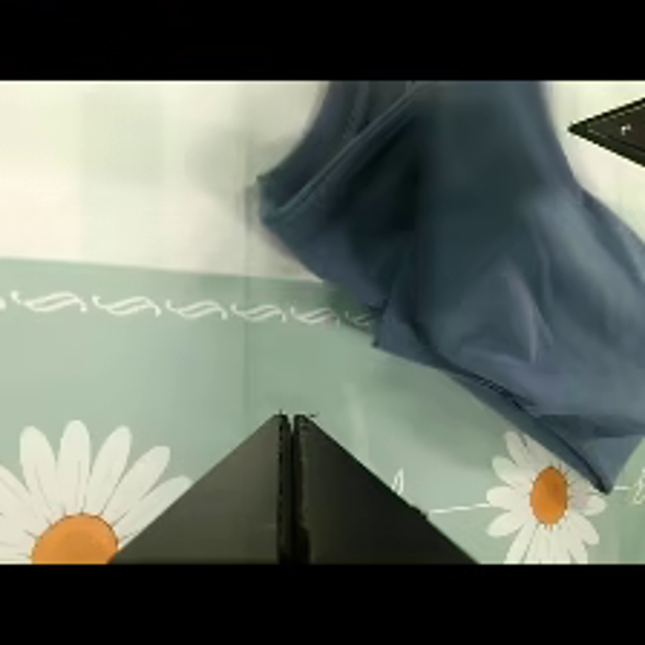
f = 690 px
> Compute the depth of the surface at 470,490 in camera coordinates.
Estimated at 0.419 m.
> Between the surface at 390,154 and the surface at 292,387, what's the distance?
Roughly 0.138 m.
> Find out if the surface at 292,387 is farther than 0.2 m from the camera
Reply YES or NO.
YES
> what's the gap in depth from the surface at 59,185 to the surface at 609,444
by 0.185 m
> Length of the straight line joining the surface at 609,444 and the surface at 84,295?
About 0.372 m, straight-line.
